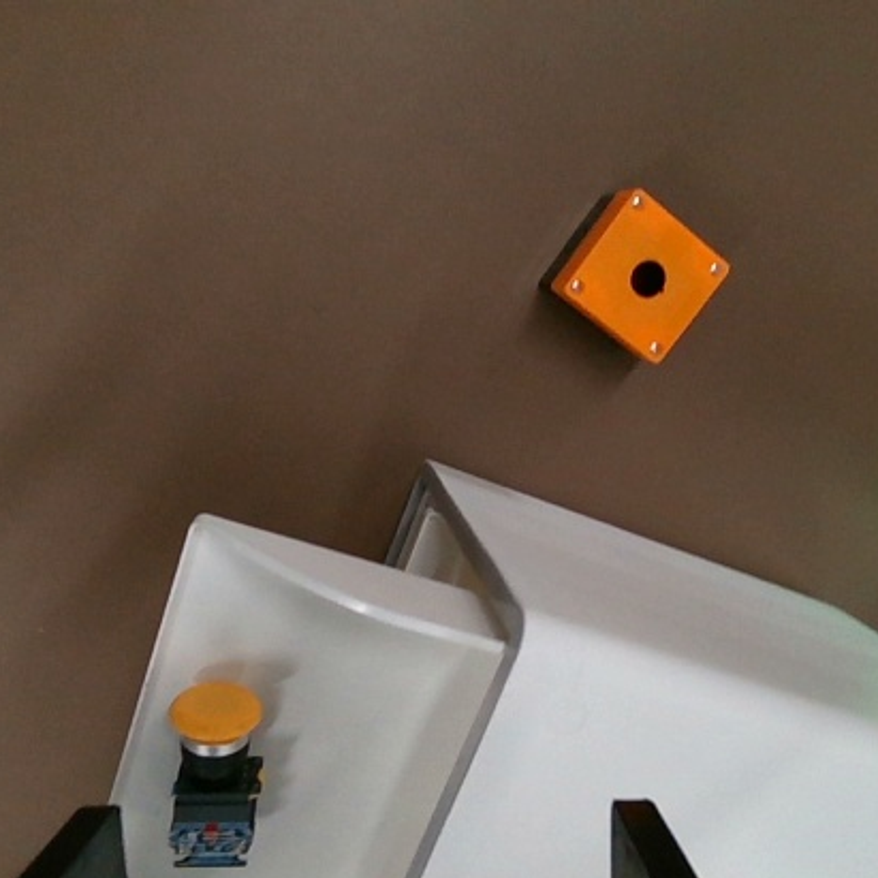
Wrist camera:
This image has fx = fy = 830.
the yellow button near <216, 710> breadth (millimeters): 27
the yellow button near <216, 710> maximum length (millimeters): 39
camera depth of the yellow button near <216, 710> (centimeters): 35.1
